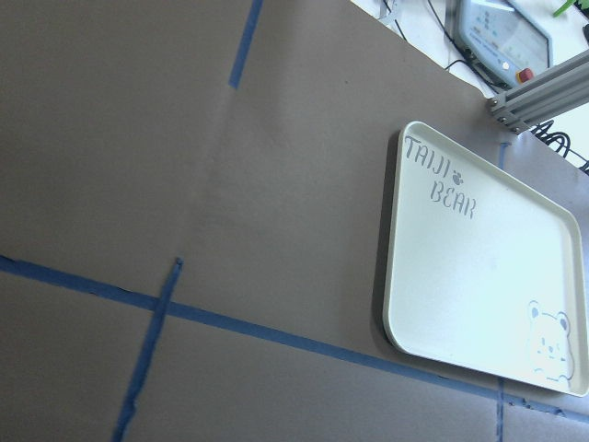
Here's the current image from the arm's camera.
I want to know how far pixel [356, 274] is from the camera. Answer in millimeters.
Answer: about 415mm
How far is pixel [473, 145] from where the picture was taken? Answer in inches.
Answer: about 22.6in
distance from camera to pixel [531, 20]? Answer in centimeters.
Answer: about 97.1cm
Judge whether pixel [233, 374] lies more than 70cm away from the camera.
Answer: no
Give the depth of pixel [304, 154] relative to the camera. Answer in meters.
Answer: about 0.415m
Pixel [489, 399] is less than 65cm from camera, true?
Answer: yes
